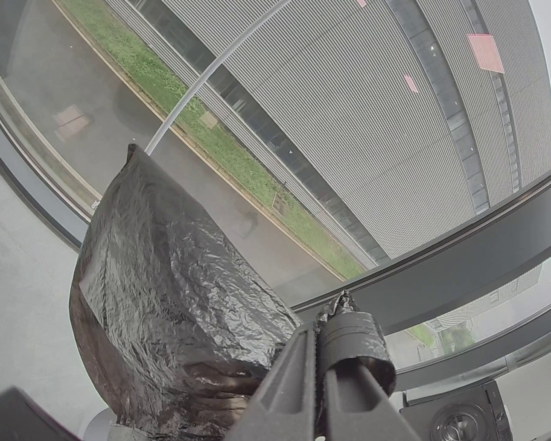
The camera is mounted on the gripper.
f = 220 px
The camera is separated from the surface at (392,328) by 48.7 centimeters.
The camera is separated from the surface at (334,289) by 66.2 centimeters.
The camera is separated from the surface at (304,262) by 60.2 centimeters.
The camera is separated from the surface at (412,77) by 28.3 centimeters.
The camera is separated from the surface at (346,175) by 41.2 centimeters.
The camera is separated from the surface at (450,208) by 42.9 centimeters.
